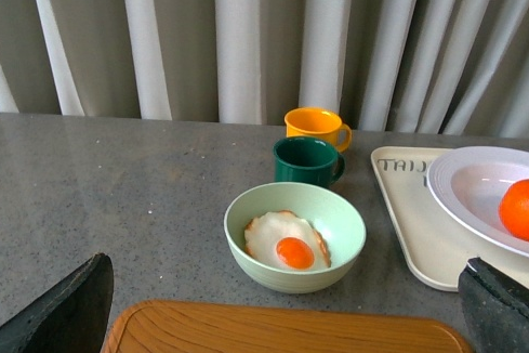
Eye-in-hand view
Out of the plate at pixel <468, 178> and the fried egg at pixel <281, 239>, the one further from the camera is the plate.
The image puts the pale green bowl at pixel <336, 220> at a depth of forty-four centimetres.
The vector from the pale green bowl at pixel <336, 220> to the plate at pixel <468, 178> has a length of twenty-three centimetres.
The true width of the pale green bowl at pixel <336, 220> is twelve centimetres.
